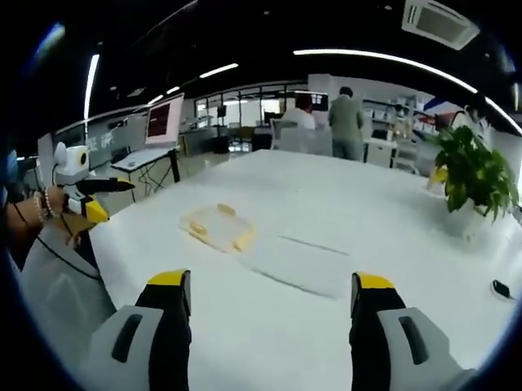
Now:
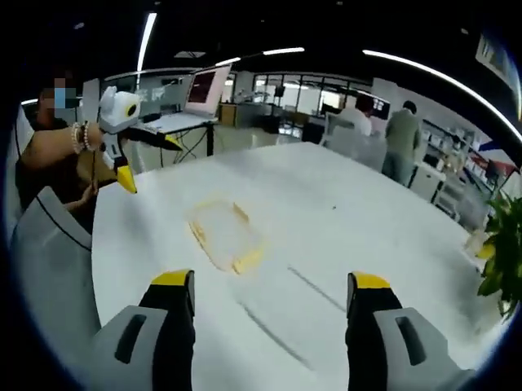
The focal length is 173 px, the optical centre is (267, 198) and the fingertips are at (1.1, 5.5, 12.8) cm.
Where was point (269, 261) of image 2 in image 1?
[262, 236]
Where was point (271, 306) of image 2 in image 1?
[277, 265]
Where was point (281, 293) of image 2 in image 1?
[281, 254]
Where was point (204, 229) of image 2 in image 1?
[203, 225]
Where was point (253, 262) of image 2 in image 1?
[249, 240]
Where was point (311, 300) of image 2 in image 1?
[308, 252]
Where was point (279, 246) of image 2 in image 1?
[265, 224]
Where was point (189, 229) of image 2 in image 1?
[185, 232]
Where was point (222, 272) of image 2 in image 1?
[226, 253]
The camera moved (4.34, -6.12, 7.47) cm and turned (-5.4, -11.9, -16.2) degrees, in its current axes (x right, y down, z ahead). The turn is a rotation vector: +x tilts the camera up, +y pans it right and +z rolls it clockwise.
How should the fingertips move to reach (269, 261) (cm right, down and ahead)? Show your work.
Match in image 1: (262, 236)
Lens distortion: too large to triangulate
Estimated depth ≈ 29.4 cm
Right of the camera ≈ 0.4 cm
Down from the camera ≈ 11.4 cm
From the fingertips = (right, down, depth) − fingertips = (0.4, 11.4, 29.4) − (1.1, 5.5, 12.8) = (-0.7, 5.9, 16.6) cm
Is that point where the fingertips would close? no
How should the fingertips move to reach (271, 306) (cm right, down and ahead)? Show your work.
Match in image 1: (277, 265)
Lens distortion: too large to triangulate
Estimated depth ≈ 22.1 cm
Right of the camera ≈ 0.6 cm
Down from the camera ≈ 16.1 cm
From the fingertips = (right, down, depth) − fingertips = (0.6, 16.1, 22.1) − (1.1, 5.5, 12.8) = (-0.5, 10.6, 9.3) cm
Is that point where the fingertips would close? no
